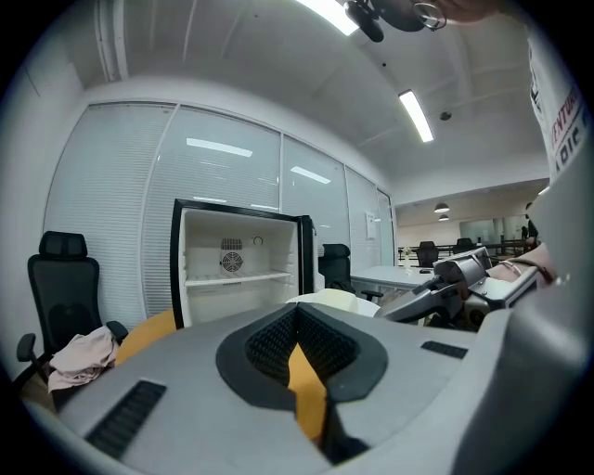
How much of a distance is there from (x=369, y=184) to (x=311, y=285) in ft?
8.350

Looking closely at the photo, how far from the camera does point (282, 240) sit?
55.0cm

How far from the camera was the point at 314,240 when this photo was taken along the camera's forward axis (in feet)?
1.647

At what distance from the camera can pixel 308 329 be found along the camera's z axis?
8.8 centimetres

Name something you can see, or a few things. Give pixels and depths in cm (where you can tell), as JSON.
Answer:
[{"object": "fridge", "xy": [238, 268], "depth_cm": 53.8}, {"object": "plate", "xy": [362, 307]}]

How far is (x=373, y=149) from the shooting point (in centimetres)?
253.0

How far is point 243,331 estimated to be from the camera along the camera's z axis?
0.065 meters

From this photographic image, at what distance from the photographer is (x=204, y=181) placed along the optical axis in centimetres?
85.5

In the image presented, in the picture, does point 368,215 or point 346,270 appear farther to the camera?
point 368,215

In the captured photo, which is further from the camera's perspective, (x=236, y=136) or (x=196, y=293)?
(x=236, y=136)

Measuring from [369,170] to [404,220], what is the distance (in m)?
2.232

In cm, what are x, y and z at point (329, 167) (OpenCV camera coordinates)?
(42.3, -87.8, 167.5)

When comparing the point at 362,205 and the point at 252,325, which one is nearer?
the point at 252,325

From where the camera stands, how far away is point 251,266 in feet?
1.903

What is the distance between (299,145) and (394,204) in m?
2.898

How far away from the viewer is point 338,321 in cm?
7.6

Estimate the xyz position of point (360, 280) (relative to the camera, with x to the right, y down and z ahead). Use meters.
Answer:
(0.692, 0.487, 1.389)

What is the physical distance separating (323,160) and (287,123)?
61.8 centimetres
